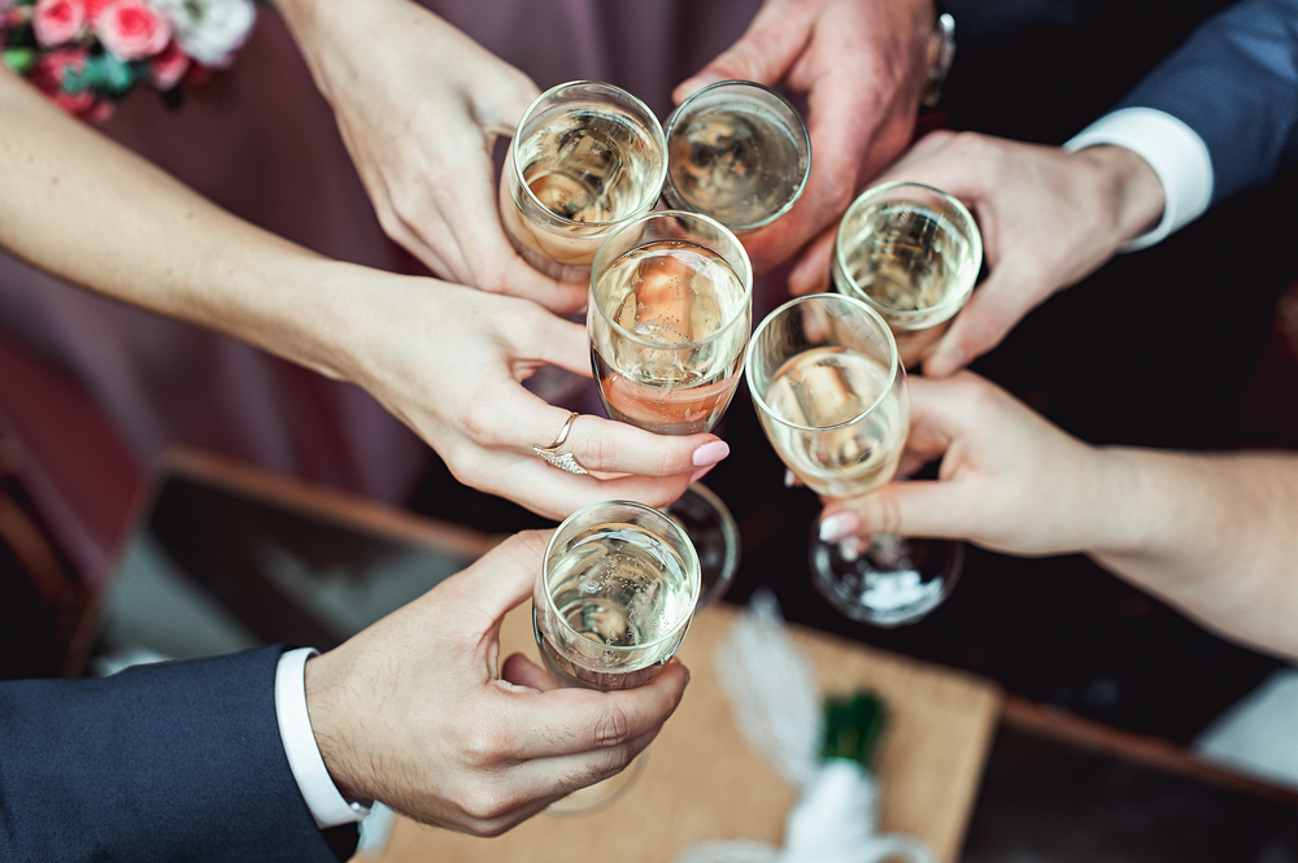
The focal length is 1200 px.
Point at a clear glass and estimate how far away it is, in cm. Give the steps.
Pixel: (845, 444)
Edges: (801, 299), (897, 623)
Apparent size = √((897 − 801)² + (623 − 299)²) = 338 px
Physical size ≈ 13.7 cm
Depth = focal length × physical size / apparent size = 1200 × 13.7 / 338 = 48.6 cm
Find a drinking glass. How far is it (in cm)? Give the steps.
Pixel: (673, 347)
Edges: (657, 210), (708, 596)
Apparent size = √((708 − 657)² + (596 − 210)²) = 389 px
Physical size ≈ 13.8 cm
Depth = focal length × physical size / apparent size = 1200 × 13.8 / 389 = 42.6 cm
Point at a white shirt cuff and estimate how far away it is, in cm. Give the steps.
Pixel: (306, 745)
Edges: (281, 657), (332, 826)
Apparent size = √((332 − 281)² + (826 − 657)²) = 177 px
Physical size ≈ 6.4 cm
Depth = focal length × physical size / apparent size = 1200 × 6.4 / 177 = 43.4 cm
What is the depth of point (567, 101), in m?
0.453
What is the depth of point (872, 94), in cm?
54.5
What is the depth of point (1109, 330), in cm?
69.1
